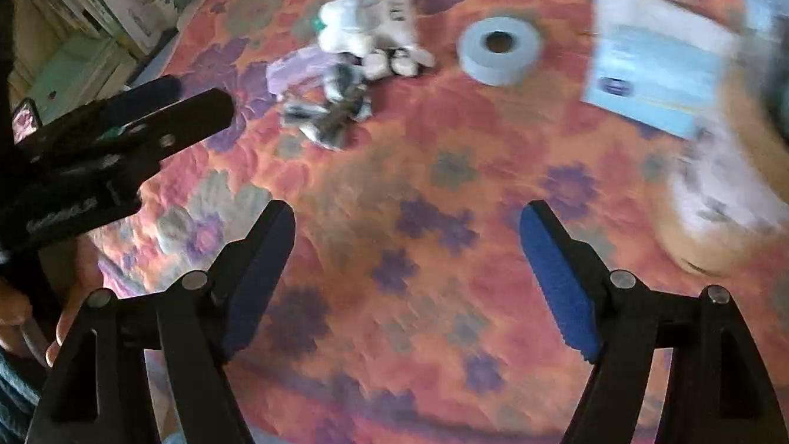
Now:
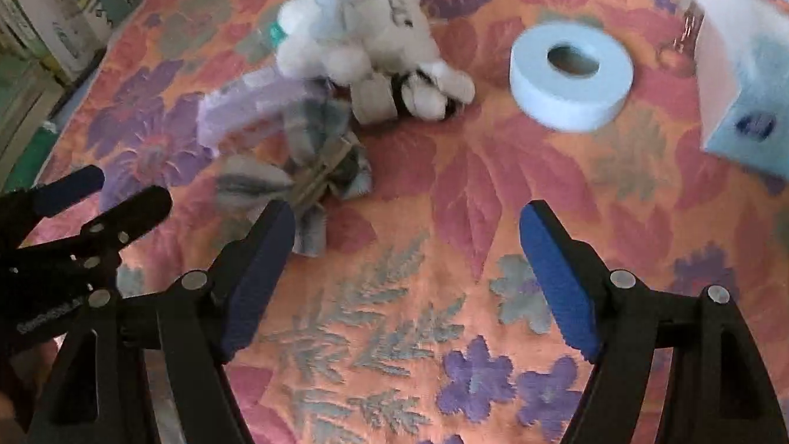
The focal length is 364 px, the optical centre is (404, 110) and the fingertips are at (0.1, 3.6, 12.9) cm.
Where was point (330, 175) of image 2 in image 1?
[349, 107]
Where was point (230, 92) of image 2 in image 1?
[289, 60]
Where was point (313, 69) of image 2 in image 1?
[341, 47]
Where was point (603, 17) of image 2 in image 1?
[542, 10]
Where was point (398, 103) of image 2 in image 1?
[390, 67]
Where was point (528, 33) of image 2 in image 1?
[476, 24]
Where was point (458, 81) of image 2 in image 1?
[423, 55]
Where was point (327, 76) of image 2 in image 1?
[349, 51]
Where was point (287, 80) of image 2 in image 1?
[326, 53]
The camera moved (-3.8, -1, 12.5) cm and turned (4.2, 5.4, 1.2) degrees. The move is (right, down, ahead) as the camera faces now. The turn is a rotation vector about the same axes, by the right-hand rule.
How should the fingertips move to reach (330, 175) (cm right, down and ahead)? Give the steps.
In image 1: (349, 107)
Lens distortion: small
With the camera's turn undone = (349, 107) rotated by (-4.2, -5.4, -1.2) degrees = (313, 135)
Shift in y = 135 - 175 = -40 px
Pixels from centre = 135 - 110 = 25 px
Depth = (focal length × move down - pixels from centre × move ahead) / shift = (364 × (-1) - 25 × 12.5) / (-40) = (-364 - 312.5) / (-40) = -676.5 / (-40) = 16.9 cm
Right of the camera = (x - centre x) × depth / focal length = (330 - 404) × 16.9 / 364 = -3.4 cm
Down from the camera = (y - centre y) × depth / focal length = (175 - 110) × 16.9 / 364 = 3.0 cm
From the fingertips = (right, down, depth) - fingertips = (-3.4, 3.0, 16.9) - (0.1, 3.6, 12.9) = (-3.5, -0.6, 4.0) cm
Between the fingers? no
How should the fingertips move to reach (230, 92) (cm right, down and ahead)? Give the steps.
In image 1: (289, 60)
Lens distortion: too large to triangulate
Estimated depth ≈ 19.8 cm
Right of the camera ≈ -10.3 cm
Down from the camera ≈ -1.1 cm
From the fingertips = (right, down, depth) - fingertips = (-10.3, -1.1, 19.8) - (0.1, 3.6, 12.9) = (-10.4, -4.7, 6.9) cm
Between the fingers? no
